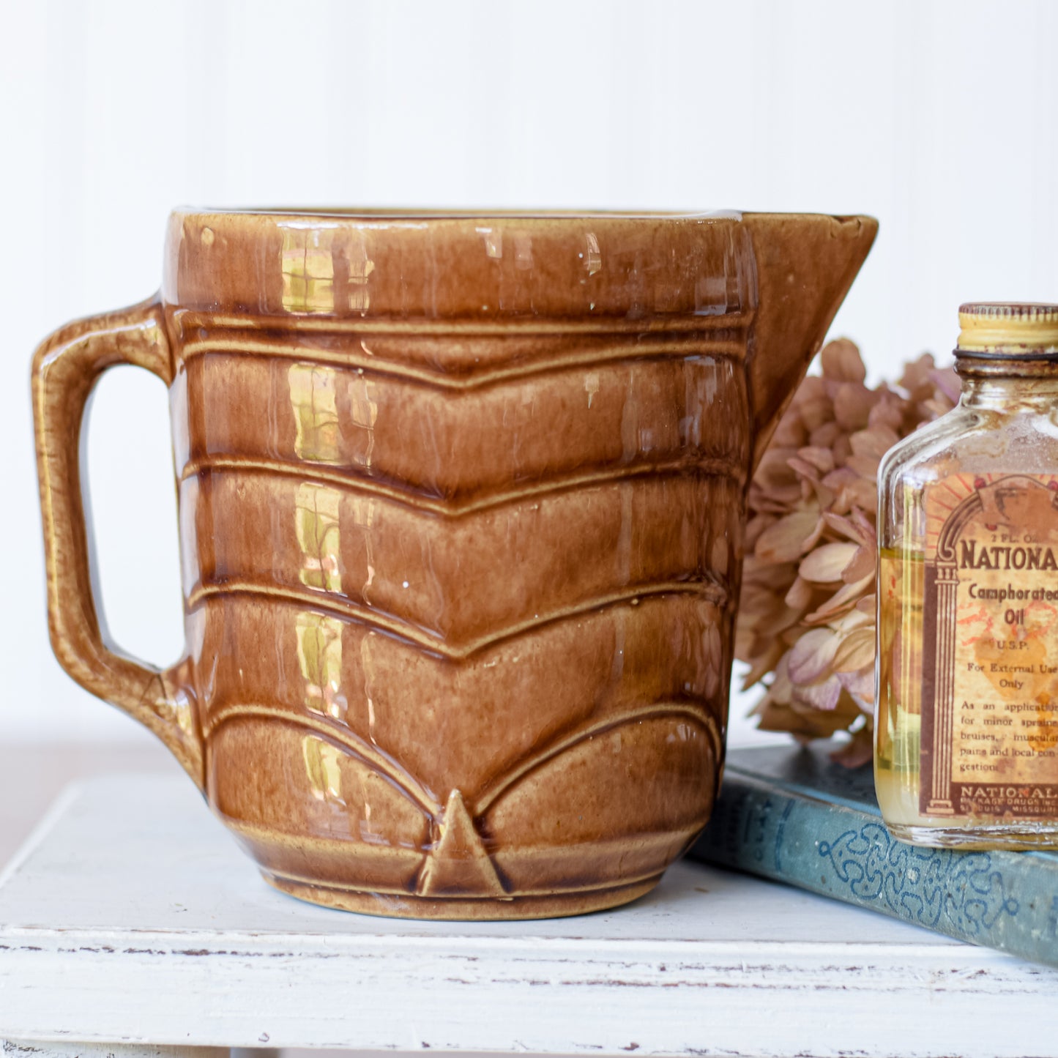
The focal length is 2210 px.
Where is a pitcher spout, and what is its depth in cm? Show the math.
Location: (796, 302)
Edge pixels: (753, 465), (821, 217)
Span in pixels = sqrt((821 - 753)^2 + (465 - 217)^2) = 257 px
Real span ≈ 5.5 cm
Depth = focal length * real span / span in pixels = 2210 * 5.5 / 257 = 47.3 cm
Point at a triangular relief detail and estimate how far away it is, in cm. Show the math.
Location: (458, 858)
Edge pixels: (453, 791), (461, 895)
Span in pixels = sqrt((461 - 453)^2 + (895 - 791)^2) = 104 px
Real span ≈ 2.1 cm
Depth = focal length * real span / span in pixels = 2210 * 2.1 / 104 = 44.6 cm
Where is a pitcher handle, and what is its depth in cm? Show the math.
Location: (71, 528)
Edge pixels: (75, 325), (198, 782)
Span in pixels = sqrt((198 - 75)^2 + (782 - 325)^2) = 473 px
Real span ≈ 10.2 cm
Depth = focal length * real span / span in pixels = 2210 * 10.2 / 473 = 47.7 cm
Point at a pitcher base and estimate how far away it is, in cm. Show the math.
Location: (461, 906)
Edge pixels: (261, 874), (649, 889)
Span in pixels = sqrt((649 - 261)^2 + (889 - 874)^2) = 388 px
Real span ≈ 8.0 cm
Depth = focal length * real span / span in pixels = 2210 * 8.0 / 388 = 45.6 cm
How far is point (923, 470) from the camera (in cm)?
43.1
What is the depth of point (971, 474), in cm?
42.9
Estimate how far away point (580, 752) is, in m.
0.443
